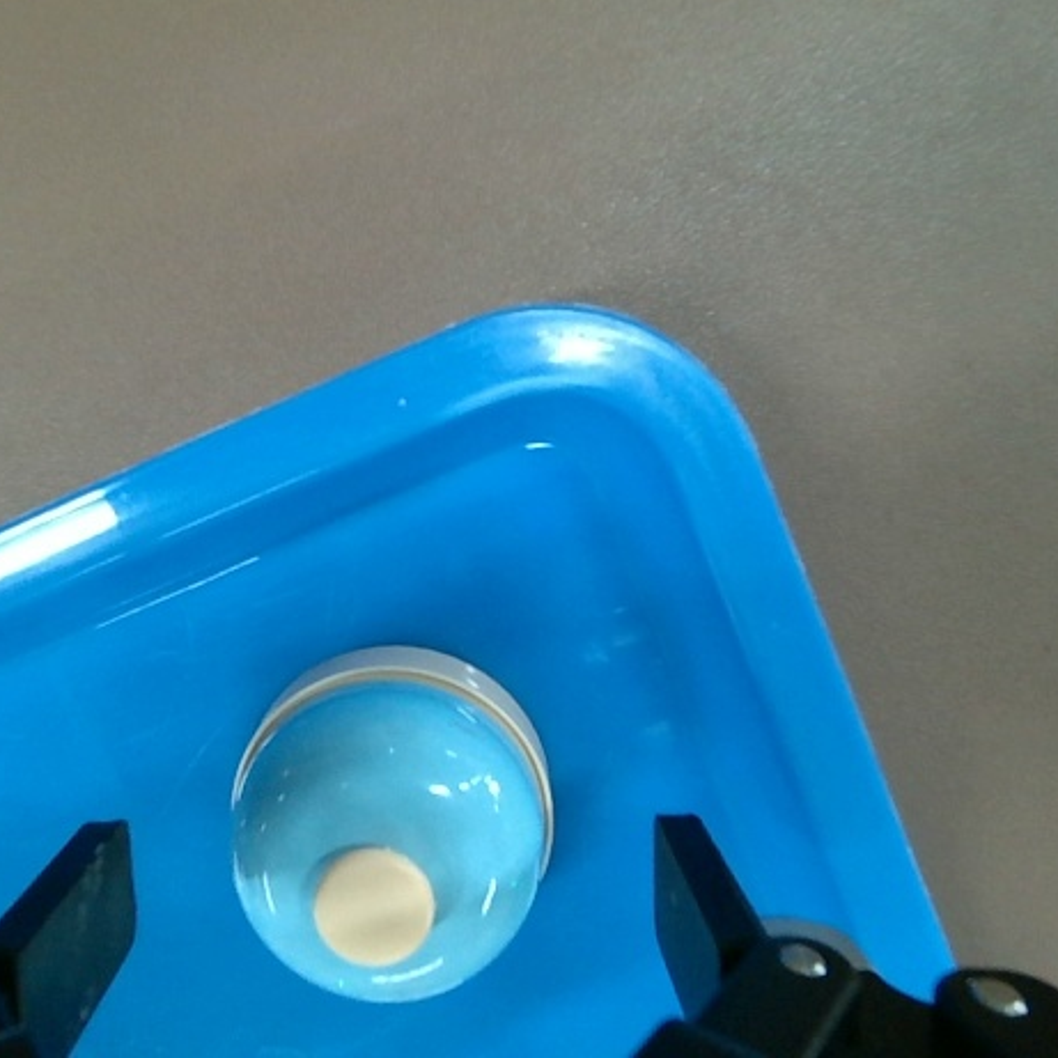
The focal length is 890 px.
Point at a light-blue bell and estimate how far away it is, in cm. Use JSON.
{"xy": [393, 818], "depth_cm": 14.7}
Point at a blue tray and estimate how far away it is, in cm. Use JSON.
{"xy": [402, 416], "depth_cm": 14.4}
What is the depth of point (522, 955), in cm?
19.0
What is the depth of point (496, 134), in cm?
17.1
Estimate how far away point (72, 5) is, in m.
0.171
